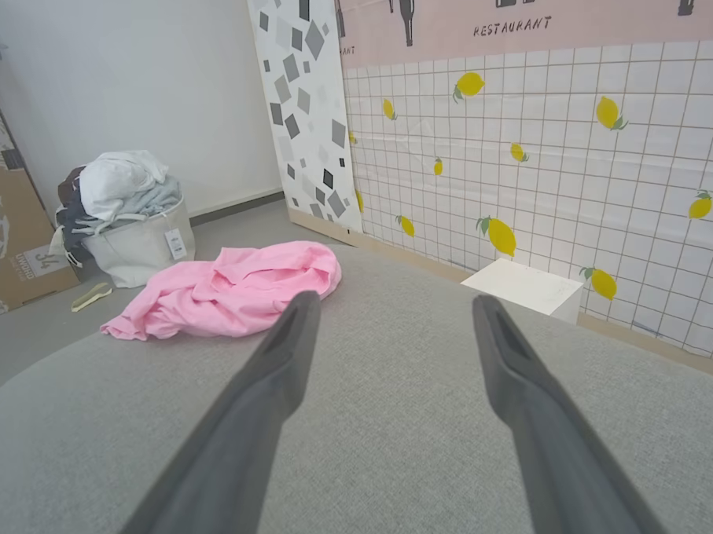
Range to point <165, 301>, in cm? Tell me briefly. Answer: Point <165, 301> is at a depth of 43.0 cm.
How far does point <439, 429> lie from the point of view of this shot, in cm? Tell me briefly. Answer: The z-distance from the camera to point <439, 429> is 28.1 cm.
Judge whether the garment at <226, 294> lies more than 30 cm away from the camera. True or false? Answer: True.
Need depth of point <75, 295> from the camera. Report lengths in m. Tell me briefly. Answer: The distance between the lens and point <75, 295> is 1.511 m.
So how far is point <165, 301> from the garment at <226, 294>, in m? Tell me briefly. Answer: distance from point <165, 301> to the garment at <226, 294> is roughly 0.066 m
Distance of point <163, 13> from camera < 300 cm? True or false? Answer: True.
